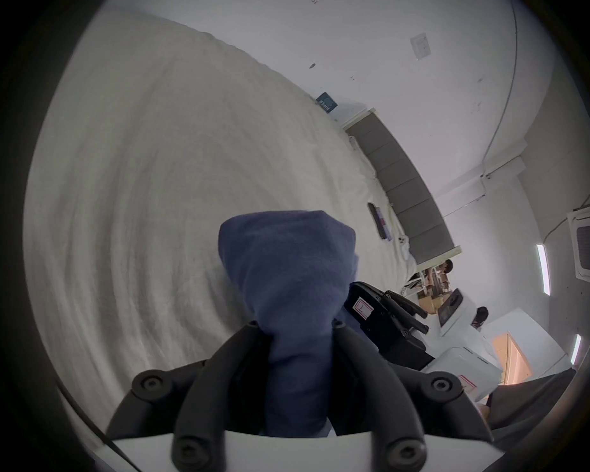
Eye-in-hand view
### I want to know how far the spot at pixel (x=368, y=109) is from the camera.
About 115.5cm.

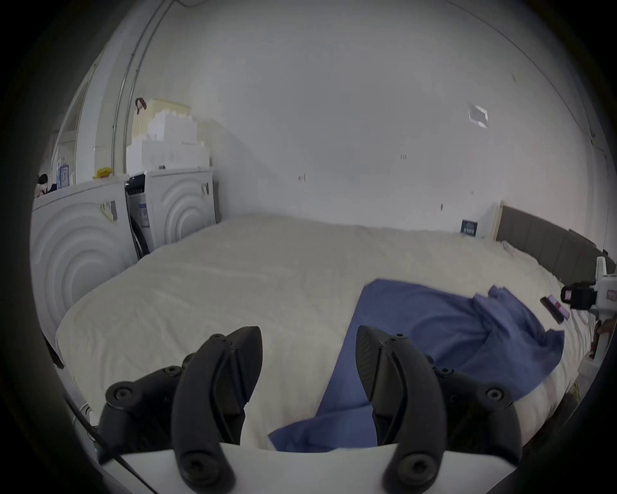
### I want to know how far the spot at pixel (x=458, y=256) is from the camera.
About 64.9cm.

